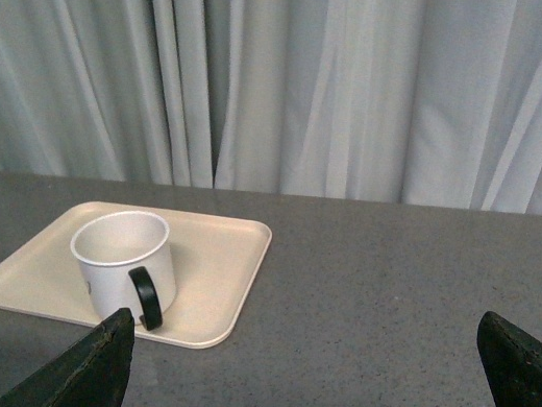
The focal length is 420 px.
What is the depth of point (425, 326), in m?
0.423
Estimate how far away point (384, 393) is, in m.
0.357
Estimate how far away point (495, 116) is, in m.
0.515
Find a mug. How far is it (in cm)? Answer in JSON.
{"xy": [120, 249], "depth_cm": 46.2}
